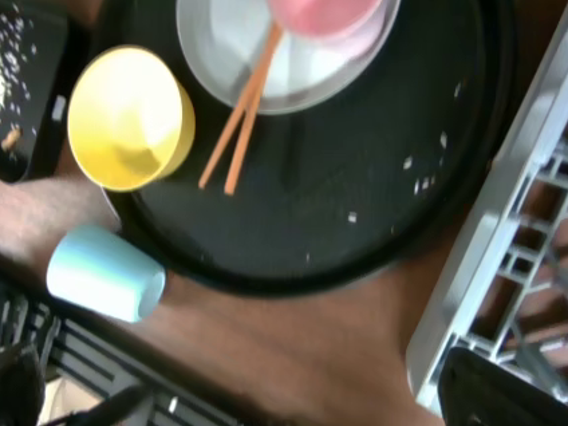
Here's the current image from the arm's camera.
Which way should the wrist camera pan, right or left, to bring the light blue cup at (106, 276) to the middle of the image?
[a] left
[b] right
[a]

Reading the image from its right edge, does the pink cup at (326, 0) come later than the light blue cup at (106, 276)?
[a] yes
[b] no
[b]

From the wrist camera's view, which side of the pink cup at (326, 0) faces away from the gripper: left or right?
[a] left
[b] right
[b]

